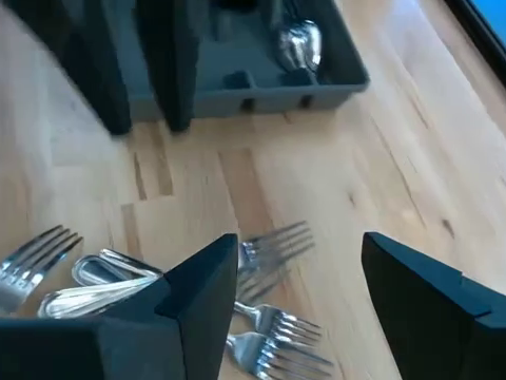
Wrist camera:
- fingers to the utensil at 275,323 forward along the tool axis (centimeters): 11
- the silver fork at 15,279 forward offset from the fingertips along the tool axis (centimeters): 10
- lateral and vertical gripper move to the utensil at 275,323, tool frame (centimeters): 1 left, 13 down
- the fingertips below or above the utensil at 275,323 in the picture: above
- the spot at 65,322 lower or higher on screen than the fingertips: lower
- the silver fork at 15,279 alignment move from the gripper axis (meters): 0.18 left, 0.08 down
